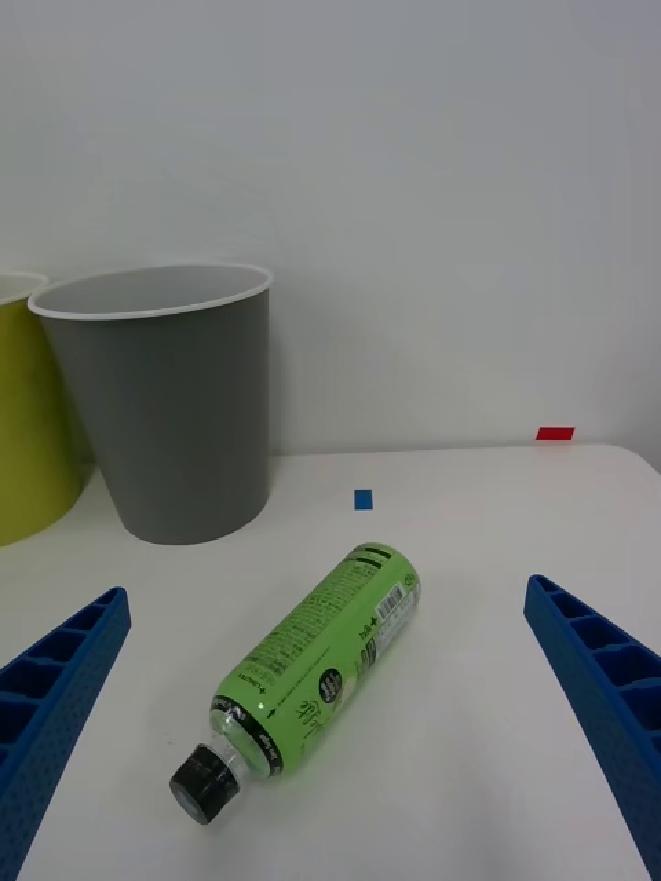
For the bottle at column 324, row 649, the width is 6.4 centimeters.
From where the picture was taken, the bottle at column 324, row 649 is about 32.8 centimeters away.
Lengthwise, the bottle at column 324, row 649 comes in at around 20.7 centimeters.
